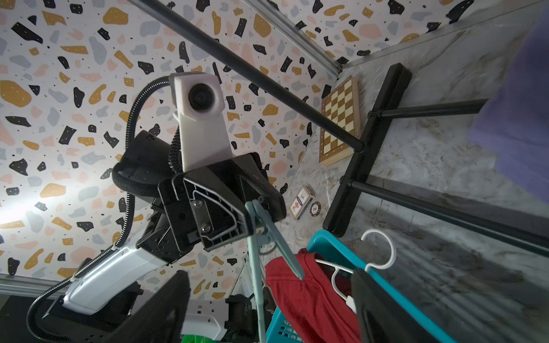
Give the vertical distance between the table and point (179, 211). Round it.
It's 35 cm up.
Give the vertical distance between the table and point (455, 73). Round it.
Its height is 0 cm.
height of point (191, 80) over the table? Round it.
Its height is 38 cm.
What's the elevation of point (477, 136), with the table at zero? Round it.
Its height is 2 cm.
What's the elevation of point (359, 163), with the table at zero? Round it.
It's 3 cm up.
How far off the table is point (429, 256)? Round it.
It's 0 cm up.
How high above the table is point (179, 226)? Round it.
Its height is 34 cm.
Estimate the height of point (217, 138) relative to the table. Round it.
Its height is 34 cm.
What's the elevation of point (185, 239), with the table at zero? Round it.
It's 33 cm up.
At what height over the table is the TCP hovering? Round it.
The tips are 30 cm up.
